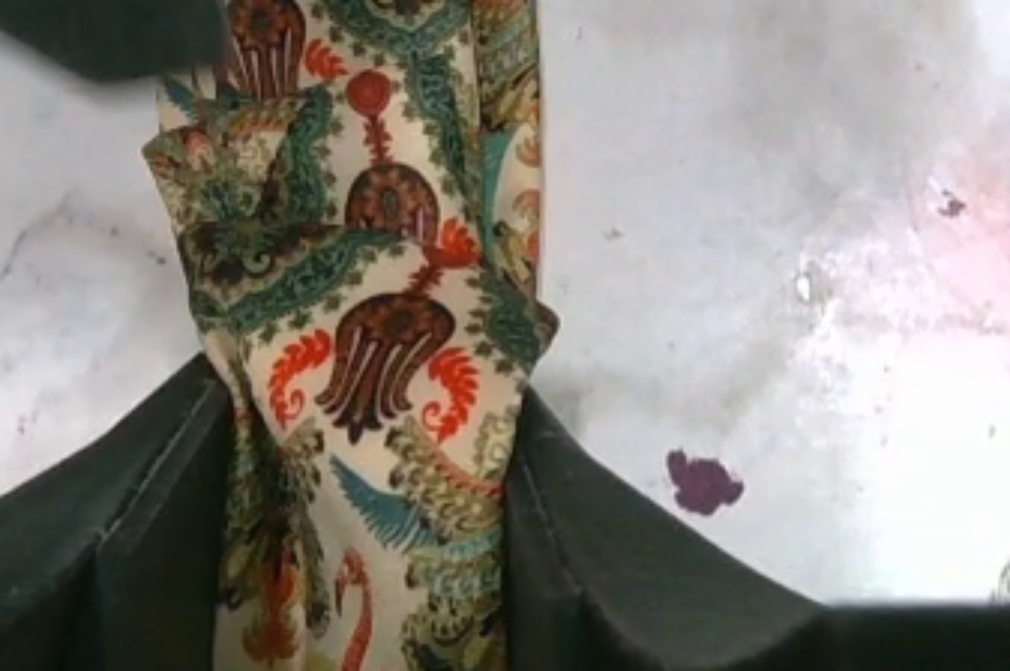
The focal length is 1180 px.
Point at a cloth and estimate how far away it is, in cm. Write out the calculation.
Pixel: (352, 169)
Endpoints: (165, 201), (539, 181)
Apparent span = √((539 - 165)² + (201 - 181)²) = 375 px
Physical span ≈ 4.8 cm
Distance from the camera = focal length × physical span / apparent span = 1180 × 4.8 / 375 = 15.1 cm
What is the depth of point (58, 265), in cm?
16.3
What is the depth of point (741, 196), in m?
0.158
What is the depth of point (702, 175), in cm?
15.9
